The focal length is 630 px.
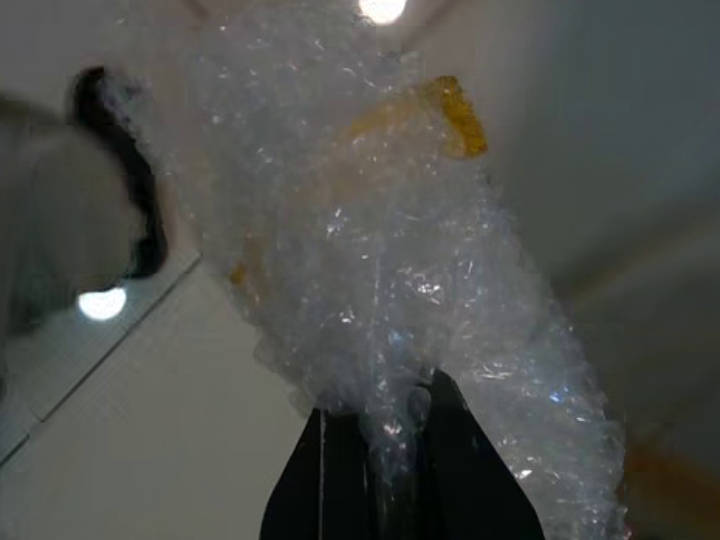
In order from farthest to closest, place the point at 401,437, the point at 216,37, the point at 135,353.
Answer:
the point at 135,353 > the point at 216,37 > the point at 401,437

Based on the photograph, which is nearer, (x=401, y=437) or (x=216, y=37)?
(x=401, y=437)

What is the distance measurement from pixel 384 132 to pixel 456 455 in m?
0.056

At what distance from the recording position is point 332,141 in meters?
0.107

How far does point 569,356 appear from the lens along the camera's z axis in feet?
0.422

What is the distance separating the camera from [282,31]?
11.8cm

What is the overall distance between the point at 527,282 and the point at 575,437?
1.25 inches

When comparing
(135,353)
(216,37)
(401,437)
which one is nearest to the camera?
(401,437)

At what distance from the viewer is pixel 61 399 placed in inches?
25.93

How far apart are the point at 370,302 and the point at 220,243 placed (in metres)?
0.030

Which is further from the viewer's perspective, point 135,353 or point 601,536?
point 135,353

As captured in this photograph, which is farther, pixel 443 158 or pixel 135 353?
pixel 135 353

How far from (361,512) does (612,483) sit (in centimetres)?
7.4

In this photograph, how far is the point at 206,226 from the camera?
10.9cm

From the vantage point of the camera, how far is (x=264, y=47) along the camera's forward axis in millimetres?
116

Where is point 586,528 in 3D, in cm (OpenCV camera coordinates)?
(4.3, 5.0, 12.0)

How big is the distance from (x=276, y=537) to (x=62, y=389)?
0.679 m

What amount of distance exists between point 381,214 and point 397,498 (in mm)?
44

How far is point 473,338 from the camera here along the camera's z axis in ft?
0.356

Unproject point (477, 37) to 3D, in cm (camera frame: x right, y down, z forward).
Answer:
(11.6, -23.0, 63.4)

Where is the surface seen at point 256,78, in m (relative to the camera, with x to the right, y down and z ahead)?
(-0.019, -0.035, 0.113)

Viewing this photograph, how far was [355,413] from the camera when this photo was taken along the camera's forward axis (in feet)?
0.289

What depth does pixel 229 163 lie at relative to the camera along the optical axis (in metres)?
0.110
